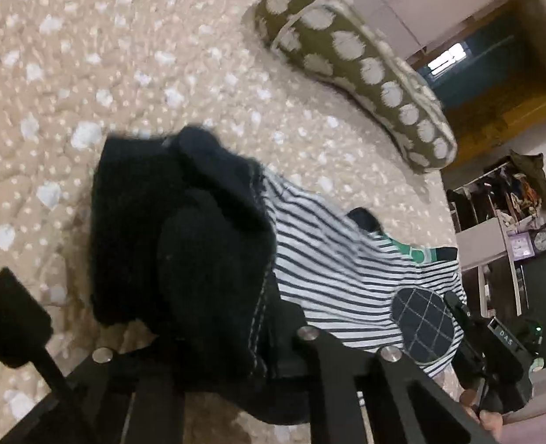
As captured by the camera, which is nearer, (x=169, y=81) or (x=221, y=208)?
(x=221, y=208)

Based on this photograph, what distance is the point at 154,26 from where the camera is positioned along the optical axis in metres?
0.17

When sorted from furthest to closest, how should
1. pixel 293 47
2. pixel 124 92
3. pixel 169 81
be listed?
pixel 293 47
pixel 169 81
pixel 124 92

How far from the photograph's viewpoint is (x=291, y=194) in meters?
0.17

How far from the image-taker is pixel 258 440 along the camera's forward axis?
11.5 cm

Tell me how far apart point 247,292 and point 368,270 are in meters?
0.15

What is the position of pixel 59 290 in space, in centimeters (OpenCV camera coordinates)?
(-8.8, 3.0, 8.5)

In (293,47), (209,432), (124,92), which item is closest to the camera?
(209,432)

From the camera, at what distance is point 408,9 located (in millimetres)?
1283

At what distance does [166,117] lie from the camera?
0.15 m

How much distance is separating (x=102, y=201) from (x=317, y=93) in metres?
0.28

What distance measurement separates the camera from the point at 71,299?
0.286 feet

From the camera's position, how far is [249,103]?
20.7cm

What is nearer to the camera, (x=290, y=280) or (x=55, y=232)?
(x=55, y=232)

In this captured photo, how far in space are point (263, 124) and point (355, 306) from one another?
0.16m

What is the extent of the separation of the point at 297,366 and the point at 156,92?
16.7cm

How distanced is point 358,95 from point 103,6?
320mm

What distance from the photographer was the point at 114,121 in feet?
0.40

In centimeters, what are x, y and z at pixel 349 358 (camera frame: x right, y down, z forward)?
(2.5, 4.3, 7.5)

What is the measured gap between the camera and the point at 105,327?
9.3cm

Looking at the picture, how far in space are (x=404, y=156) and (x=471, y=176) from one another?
2.13 metres

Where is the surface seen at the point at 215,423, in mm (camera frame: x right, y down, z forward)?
(-26, 103, 106)

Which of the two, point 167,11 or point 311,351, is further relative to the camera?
point 167,11
